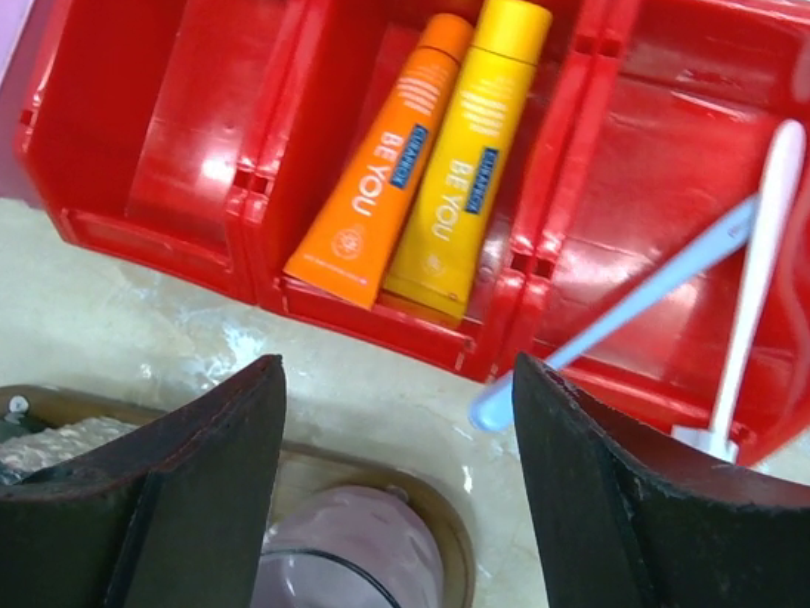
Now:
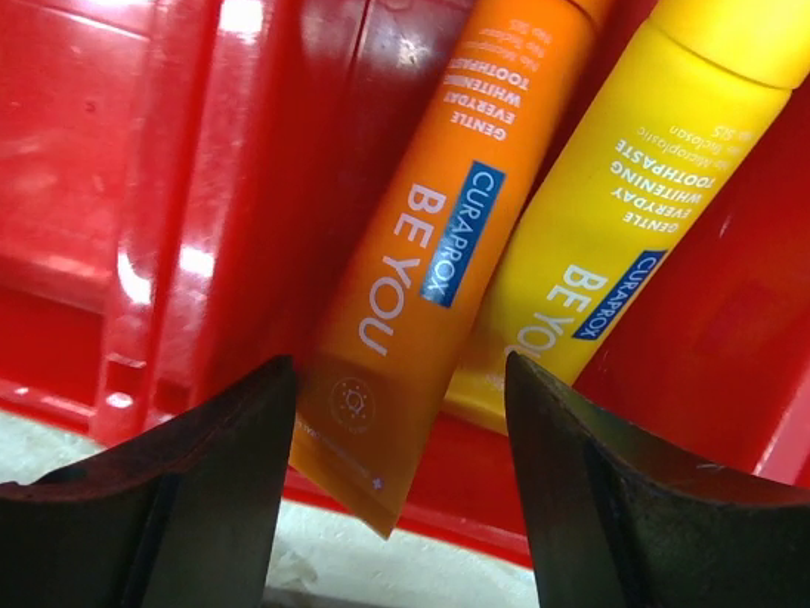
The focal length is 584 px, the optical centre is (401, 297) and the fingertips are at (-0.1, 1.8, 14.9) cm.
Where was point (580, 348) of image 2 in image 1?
[472, 221]
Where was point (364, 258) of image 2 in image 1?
[355, 167]
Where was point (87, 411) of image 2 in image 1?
[216, 258]
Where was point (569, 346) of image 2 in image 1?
[466, 220]
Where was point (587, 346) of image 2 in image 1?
[476, 220]
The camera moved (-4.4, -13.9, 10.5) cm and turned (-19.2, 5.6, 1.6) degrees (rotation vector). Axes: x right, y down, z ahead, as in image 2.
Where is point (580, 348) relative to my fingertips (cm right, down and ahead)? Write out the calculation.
Match in image 1: (472, 221)
Lens distortion: small
With the camera's turn undone = (472, 221) rotated by (19.2, -5.6, -1.6) degrees = (413, 4)
Shift in y = 4 − 348 = -344 px
Pixels from centre = 4 − 297 = -293 px
Depth = (focal length × move down − pixels from centre × move ahead) ÷ shift = (584 × (-13.9) − (-293) × 10.5) ÷ (-344) = (-8117.6 − (-3076.5)) ÷ (-344) = -5041.1 ÷ (-344) = 14.7 cm
Right of the camera = (x − centre x) × depth ÷ focal length = (580 − 401) × 14.7 ÷ 584 = 4.5 cm
Down from the camera = (y − centre y) × depth ÷ focal length = (348 − 297) × 14.7 ÷ 584 = 1.3 cm
From the fingertips = (right, down, depth) − fingertips = (4.5, 1.3, 14.7) − (-0.1, 1.8, 14.9) = (4.6, -0.5, -0.2) cm
Between the fingers? maybe
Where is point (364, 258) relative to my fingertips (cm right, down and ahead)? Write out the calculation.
Match in image 1: (355, 167)
Lens distortion: small
With the camera's turn undone = (355, 167) rotated by (19.2, -5.6, -1.6) degrees = (278, -66)
Shift in y = -66 − 258 = -324 px
Pixels from centre = -66 − 297 = -363 px
Depth = (focal length × move down − pixels from centre × move ahead) ÷ shift = (584 × (-13.9) − (-363) × 10.5) ÷ (-324) = (-8117.6 − (-3811.5)) ÷ (-324) = -4306.1 ÷ (-324) = 13.3 cm
Right of the camera = (x − centre x) × depth ÷ focal length = (364 − 401) × 13.3 ÷ 584 = -0.8 cm
Down from the camera = (y − centre y) × depth ÷ focal length = (258 − 297) × 13.3 ÷ 584 = -0.9 cm
From the fingertips = (right, down, depth) − fingertips = (-0.8, -0.9, 13.3) − (-0.1, 1.8, 14.9) = (-0.7, -2.7, -1.6) cm
Between the fingers? no
